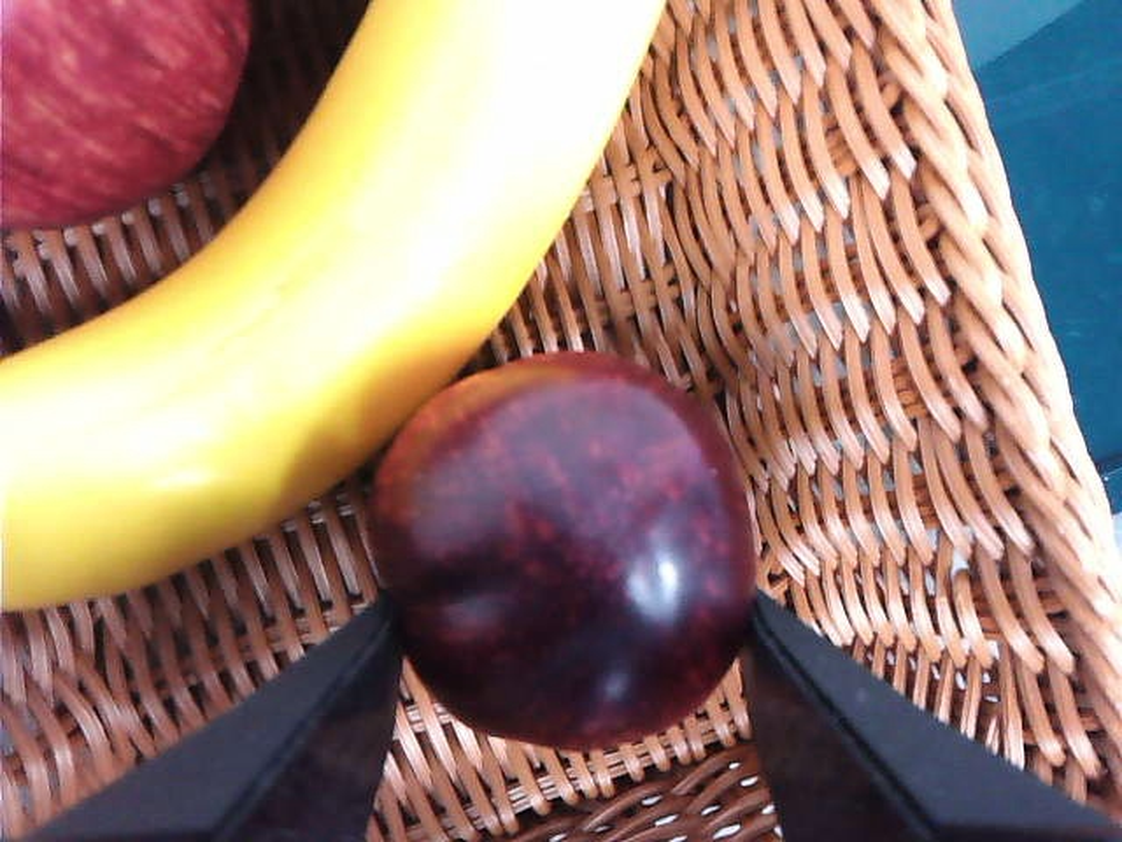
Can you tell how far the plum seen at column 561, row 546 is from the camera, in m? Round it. Its depth is about 0.10 m.
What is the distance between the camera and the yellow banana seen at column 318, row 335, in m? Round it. I'd say 0.11 m.
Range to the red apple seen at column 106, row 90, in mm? It's roughly 105 mm from the lens.
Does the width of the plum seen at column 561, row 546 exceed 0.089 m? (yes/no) No.
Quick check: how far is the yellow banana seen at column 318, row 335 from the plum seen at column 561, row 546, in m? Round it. They're about 0.05 m apart.
